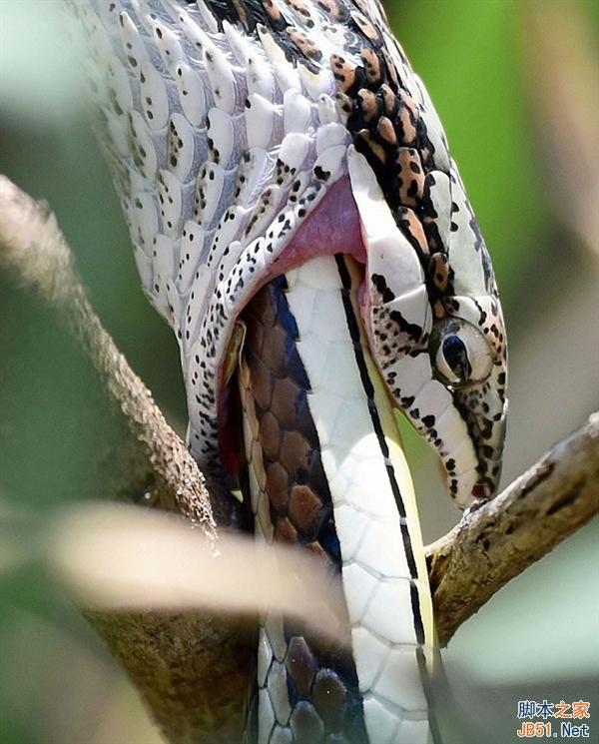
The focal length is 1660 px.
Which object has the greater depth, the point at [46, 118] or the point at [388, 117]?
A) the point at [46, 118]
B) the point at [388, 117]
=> B)
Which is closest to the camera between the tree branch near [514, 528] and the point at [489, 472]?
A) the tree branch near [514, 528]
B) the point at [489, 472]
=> A)
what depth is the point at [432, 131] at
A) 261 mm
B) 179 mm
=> B)
